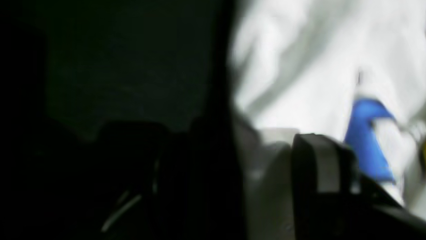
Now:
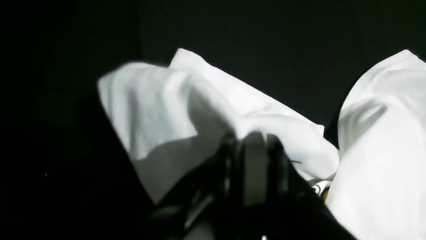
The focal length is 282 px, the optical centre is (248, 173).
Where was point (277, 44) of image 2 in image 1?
out of view
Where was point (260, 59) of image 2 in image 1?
out of view
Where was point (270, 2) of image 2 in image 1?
out of view
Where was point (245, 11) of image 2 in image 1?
out of view
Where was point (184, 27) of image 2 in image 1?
out of view
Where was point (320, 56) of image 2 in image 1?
out of view
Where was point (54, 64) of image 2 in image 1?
out of view
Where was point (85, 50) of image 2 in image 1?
out of view
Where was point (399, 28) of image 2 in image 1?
out of view
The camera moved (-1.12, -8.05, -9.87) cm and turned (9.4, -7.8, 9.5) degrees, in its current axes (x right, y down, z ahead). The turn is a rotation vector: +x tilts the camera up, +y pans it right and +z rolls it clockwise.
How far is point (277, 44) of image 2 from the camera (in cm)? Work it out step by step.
Match in image 1: out of view, so can't triangulate
Depth by eye: about 30.6 cm
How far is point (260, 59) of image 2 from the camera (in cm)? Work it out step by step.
Match in image 1: out of view, so can't triangulate
Depth by eye: about 29.4 cm
